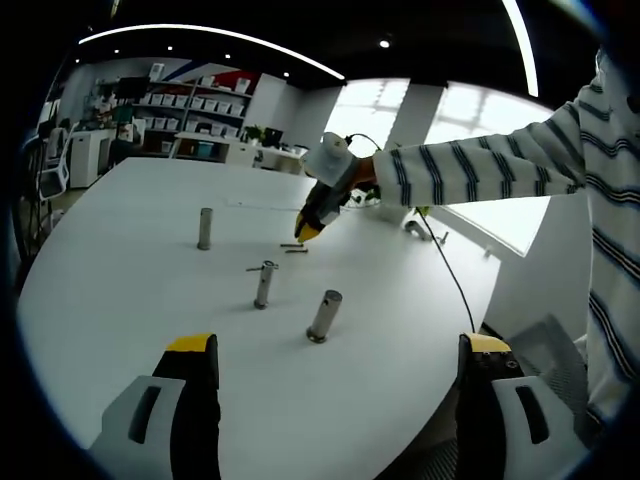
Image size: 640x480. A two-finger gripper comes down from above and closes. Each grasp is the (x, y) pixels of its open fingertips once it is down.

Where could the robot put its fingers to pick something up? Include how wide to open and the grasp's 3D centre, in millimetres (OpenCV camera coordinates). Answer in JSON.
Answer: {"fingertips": [[258, 276], [274, 293]], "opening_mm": 34, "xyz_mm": [-80, 47, 236]}

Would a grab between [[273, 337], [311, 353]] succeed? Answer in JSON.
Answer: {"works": false, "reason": "misses"}

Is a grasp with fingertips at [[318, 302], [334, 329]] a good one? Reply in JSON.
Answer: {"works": true}

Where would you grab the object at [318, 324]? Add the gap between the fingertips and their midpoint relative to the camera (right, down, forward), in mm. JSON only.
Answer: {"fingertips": [[295, 311], [351, 321]], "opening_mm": 65, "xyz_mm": [-11, 78, 221]}

